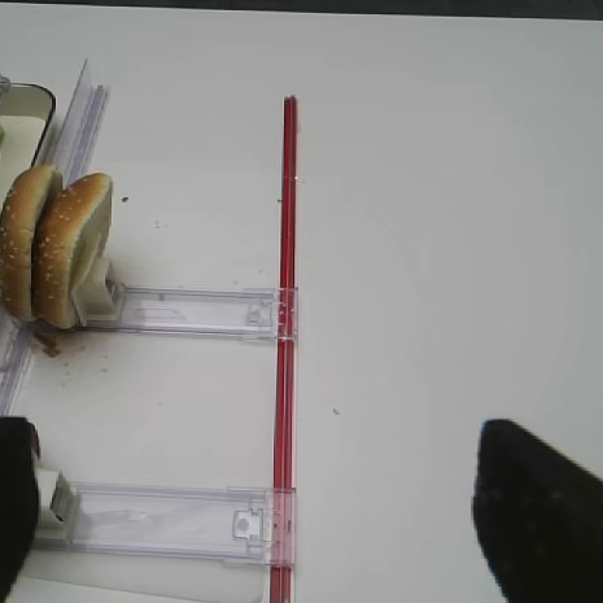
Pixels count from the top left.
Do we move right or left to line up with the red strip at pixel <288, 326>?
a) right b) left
a)
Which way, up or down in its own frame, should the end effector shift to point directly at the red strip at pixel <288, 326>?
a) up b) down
b)
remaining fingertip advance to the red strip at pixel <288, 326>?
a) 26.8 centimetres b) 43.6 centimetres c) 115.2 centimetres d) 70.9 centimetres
a)
